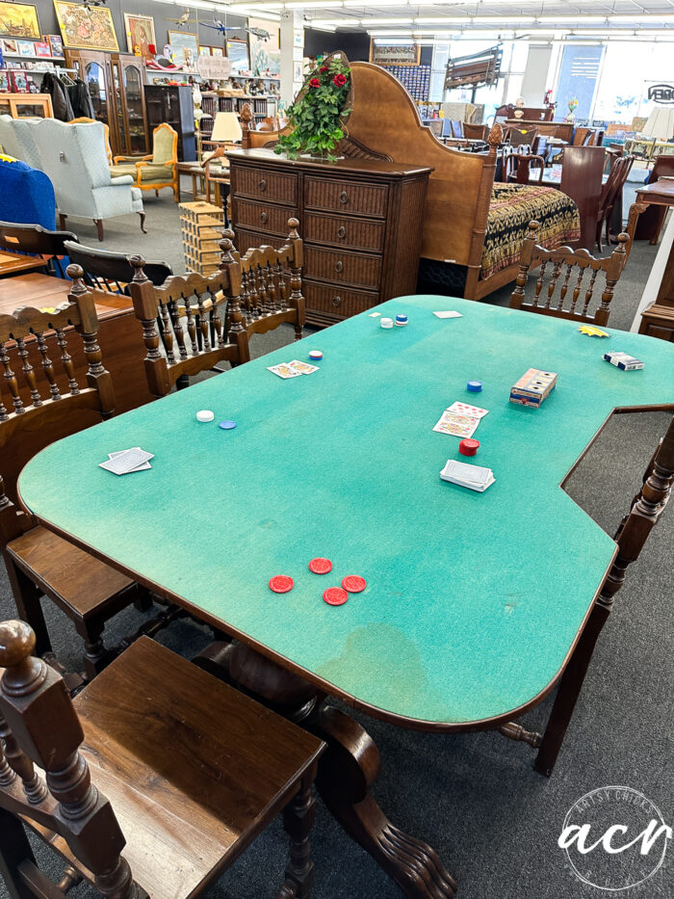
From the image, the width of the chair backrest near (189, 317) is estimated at 0.43 m.
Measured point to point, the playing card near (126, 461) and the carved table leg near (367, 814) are 0.78 m apart.
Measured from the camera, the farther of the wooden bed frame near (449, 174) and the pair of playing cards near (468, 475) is the wooden bed frame.
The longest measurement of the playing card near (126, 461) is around 0.10 m.
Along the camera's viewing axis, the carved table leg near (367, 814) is 1.36 m out.
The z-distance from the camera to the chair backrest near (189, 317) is 1.94 m.
